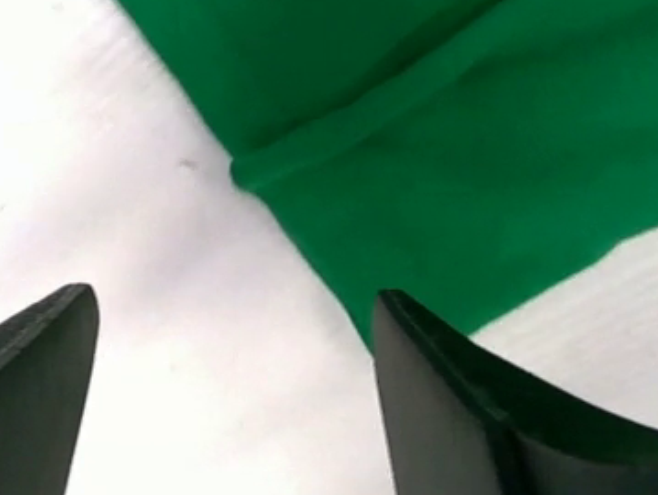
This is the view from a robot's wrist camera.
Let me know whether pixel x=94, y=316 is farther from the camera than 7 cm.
Yes.
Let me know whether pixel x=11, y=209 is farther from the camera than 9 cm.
Yes.
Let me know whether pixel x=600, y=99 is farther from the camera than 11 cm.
Yes.
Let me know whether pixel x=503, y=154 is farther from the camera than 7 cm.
Yes.
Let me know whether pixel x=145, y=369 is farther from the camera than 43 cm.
No.
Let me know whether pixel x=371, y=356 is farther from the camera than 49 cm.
No.
